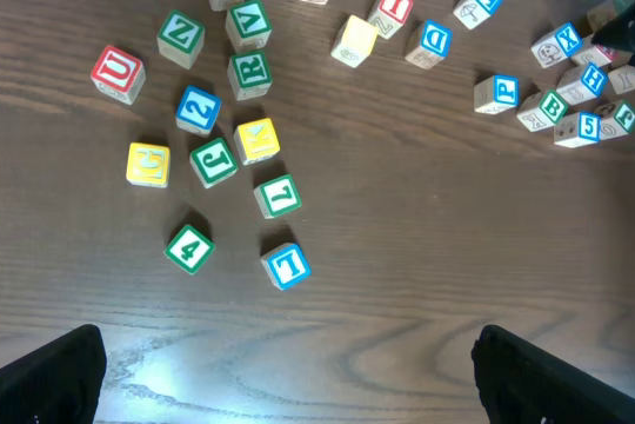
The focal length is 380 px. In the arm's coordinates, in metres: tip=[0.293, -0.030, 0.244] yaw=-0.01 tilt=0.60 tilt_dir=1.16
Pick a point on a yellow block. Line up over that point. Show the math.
Yellow block: pixel (148, 163)
Where the gripper would land: (209, 274)
Gap right in the picture ≈ -0.053 m
Gap up in the picture ≈ 0.089 m
Picture right, in the arm's axes = (cos(yaw), sin(yaw)) = (cos(-0.01), sin(-0.01)) = (1.000, -0.010)
Picture up, in the arm's axes = (-sin(yaw), cos(yaw)) = (0.010, 1.000)
Move = gap right · picture right + gap up · picture up = -0.053 · (1.000, -0.010) + 0.089 · (0.010, 1.000) = (-0.052, 0.090) m
New position = tip + move = (0.293, -0.030) + (-0.052, 0.090) = (0.241, 0.060) m
Length of the move = √((-0.052)² + 0.090²) = 0.104 m
Lined up before moving (within 0.02 m)? 0.104 ≥ 0.02, so no
